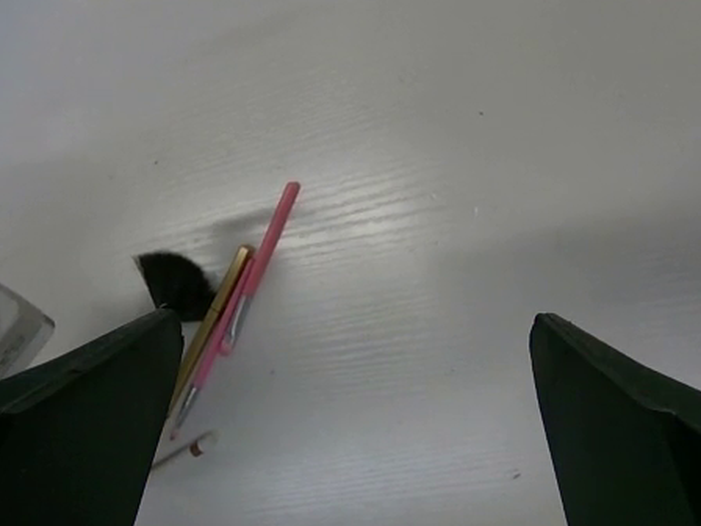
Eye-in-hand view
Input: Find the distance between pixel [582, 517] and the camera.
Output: 4.3in
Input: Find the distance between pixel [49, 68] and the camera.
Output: 14.4in
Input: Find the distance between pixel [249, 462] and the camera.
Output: 14.0in
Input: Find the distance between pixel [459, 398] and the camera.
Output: 12.5in
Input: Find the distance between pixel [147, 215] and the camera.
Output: 14.0in
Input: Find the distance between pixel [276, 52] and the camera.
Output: 12.8in
